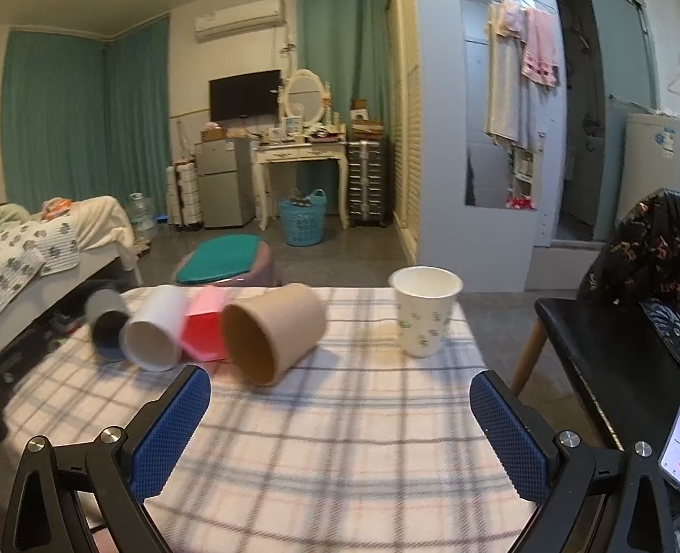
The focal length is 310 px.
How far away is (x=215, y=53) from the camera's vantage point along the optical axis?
2.33 metres

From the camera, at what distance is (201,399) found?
100mm

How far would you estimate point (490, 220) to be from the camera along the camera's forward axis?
1.31 metres

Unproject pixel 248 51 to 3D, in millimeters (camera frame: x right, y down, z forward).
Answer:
(-869, -2140, 2319)

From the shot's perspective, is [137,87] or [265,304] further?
[137,87]

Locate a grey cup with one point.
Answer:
[106,321]

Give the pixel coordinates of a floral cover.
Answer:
(667, 303)

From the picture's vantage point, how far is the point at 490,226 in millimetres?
1326

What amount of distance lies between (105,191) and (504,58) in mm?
3930

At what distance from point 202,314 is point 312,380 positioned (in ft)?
0.44

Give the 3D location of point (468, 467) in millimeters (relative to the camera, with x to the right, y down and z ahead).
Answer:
(99, 147, 194)

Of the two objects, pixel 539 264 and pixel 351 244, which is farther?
pixel 351 244

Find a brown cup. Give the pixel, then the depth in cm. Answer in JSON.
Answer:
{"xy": [274, 332], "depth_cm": 26.3}

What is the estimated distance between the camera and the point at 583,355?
1.231ft

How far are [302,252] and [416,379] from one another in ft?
6.11

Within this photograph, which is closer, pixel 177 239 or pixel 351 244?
pixel 351 244

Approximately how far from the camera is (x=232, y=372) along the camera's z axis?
312mm

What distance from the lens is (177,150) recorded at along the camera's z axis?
9.200ft

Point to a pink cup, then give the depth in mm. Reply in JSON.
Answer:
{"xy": [205, 326], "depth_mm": 313}

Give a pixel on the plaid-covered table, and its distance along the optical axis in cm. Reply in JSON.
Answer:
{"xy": [342, 446], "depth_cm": 22.7}

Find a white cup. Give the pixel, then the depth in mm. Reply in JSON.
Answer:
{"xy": [154, 329], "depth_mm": 302}

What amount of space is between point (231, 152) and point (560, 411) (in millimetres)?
2785

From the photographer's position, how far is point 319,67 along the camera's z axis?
7.729 ft
